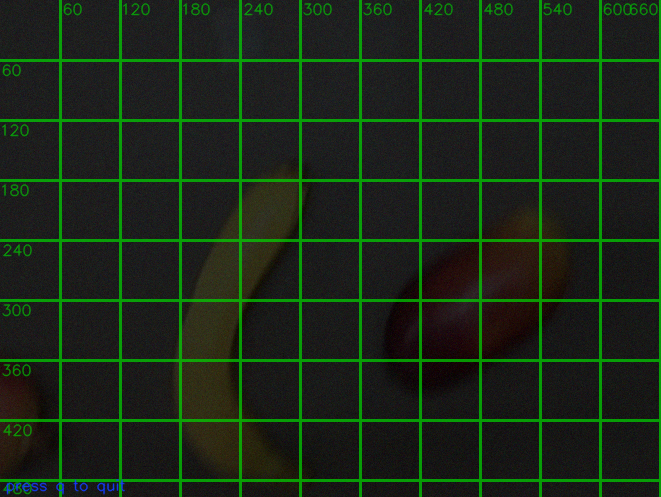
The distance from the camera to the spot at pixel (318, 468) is 22.7 inches.
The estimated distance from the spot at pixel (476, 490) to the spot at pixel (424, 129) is 8.6 inches.
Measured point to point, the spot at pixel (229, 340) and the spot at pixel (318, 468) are 4.0 inches apart.
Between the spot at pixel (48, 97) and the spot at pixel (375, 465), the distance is 11.5 inches.
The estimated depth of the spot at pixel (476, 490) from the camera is 22.7 inches.
